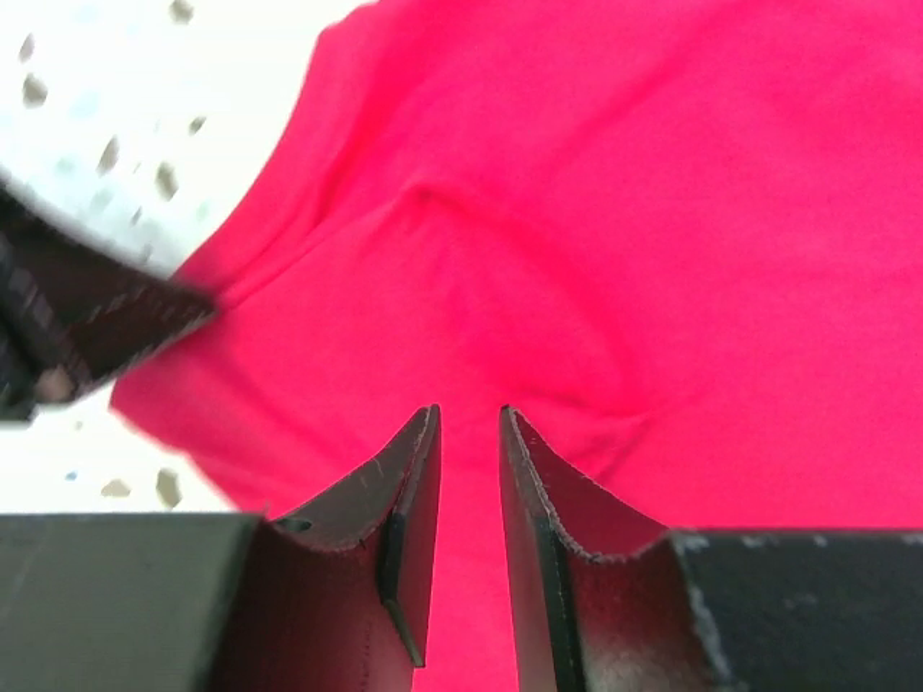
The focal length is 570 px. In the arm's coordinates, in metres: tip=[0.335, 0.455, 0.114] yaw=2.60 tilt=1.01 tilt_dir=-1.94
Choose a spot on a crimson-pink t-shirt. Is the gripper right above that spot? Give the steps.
Crimson-pink t-shirt: pixel (626, 219)
Spot straight below the gripper: (528, 422)
Gap right in the image ≈ 0.042 m
Gap up in the image ≈ 0.083 m
Image right, in the arm's axes = (cos(yaw), sin(yaw)) = (cos(2.60), sin(2.60)) = (-0.857, 0.516)
Image up, in the arm's axes = (-sin(yaw), cos(yaw)) = (-0.516, -0.857)
Move = gap right * image right + gap up * image up = 0.042 * (-0.857, 0.516) + 0.083 * (-0.516, -0.857) = (-0.079, -0.049) m
New position = tip + move = (0.335, 0.455) + (-0.079, -0.049) = (0.256, 0.406) m
Distance to move = sqrt((-0.079)^2 + (-0.049)^2) = 0.093 m
Lined up (within 0.02 m)? 0.093 >= 0.02, so no
